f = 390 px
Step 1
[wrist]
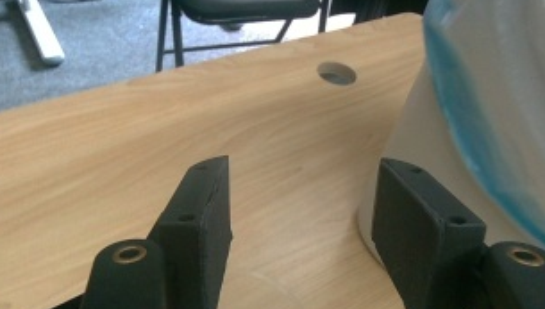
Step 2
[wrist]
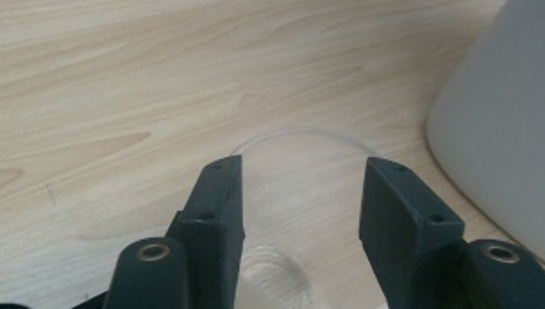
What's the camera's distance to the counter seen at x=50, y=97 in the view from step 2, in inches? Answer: Depth: 9.4 inches.
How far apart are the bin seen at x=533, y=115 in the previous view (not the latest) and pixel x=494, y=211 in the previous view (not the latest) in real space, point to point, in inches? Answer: Somewhere around 2.6 inches.
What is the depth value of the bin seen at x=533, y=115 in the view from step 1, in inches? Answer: It's 6.4 inches away.
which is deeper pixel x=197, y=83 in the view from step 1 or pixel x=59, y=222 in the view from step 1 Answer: Pixel x=197, y=83 in the view from step 1, I'd say.
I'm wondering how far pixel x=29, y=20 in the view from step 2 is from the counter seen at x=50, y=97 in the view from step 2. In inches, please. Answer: That's roughly 3.0 inches.
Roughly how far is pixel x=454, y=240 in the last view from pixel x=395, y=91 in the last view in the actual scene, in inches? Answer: Approximately 9.7 inches.
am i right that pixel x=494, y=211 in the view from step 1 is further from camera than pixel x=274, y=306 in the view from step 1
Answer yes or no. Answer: No
